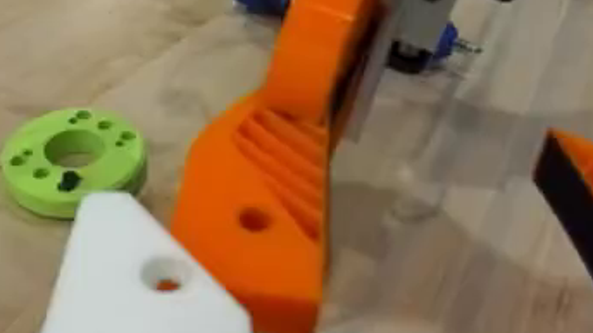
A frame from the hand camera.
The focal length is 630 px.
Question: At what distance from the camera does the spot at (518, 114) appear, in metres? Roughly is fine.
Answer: The depth is 0.52m.

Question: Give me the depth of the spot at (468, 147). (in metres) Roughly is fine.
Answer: I'd estimate 0.48m.

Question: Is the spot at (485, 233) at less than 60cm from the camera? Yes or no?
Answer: Yes.

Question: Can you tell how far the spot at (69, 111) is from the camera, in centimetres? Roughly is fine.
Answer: About 42cm from the camera.

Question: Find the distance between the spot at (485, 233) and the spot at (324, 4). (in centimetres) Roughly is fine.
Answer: About 29cm.

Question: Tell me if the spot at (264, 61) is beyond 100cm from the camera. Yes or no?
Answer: No.

